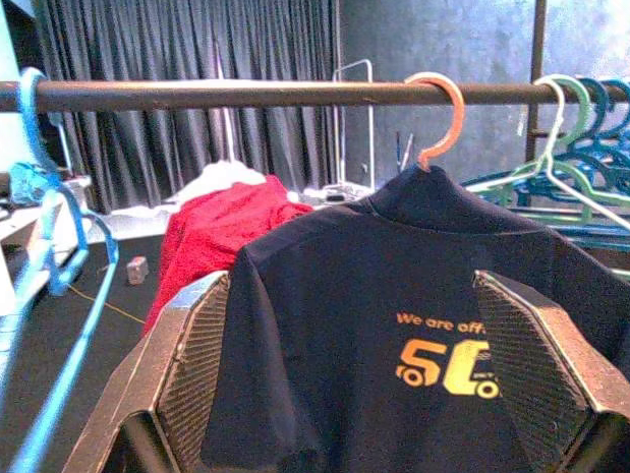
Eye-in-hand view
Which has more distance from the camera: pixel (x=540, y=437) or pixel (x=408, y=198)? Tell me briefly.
Pixel (x=408, y=198), I'd say.

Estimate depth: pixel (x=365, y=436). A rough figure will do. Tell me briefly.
About 417 mm.

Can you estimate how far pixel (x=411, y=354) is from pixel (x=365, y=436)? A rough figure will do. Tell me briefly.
Around 100 mm.

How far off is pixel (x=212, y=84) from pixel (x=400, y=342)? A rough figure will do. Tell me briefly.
About 288 mm apart.

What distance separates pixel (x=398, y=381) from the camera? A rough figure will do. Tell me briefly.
409 mm, roughly.

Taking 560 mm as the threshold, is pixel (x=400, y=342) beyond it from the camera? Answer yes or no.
no

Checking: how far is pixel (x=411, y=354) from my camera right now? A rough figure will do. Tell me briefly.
Maybe 401 mm.

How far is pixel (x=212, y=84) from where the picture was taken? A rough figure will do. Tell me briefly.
It's 318 mm away.

